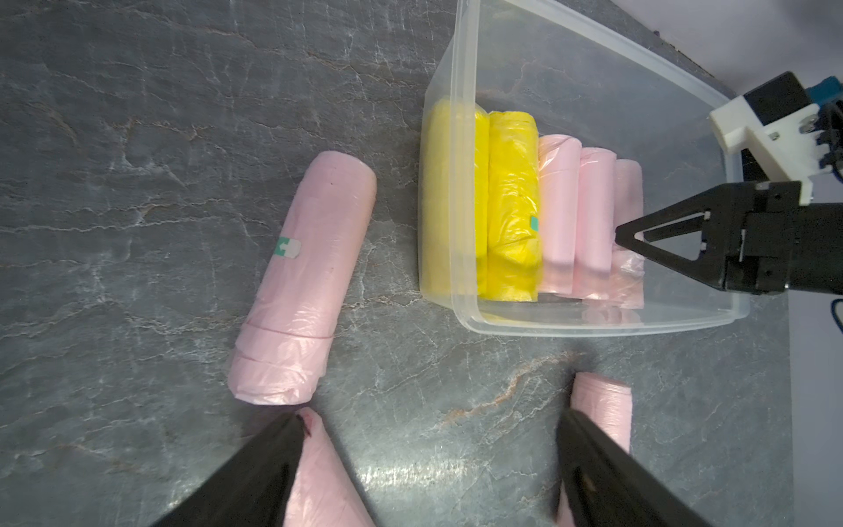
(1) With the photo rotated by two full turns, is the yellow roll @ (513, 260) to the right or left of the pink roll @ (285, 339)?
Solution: right
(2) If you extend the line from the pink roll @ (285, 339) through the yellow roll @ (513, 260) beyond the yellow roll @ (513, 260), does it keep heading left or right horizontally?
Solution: right
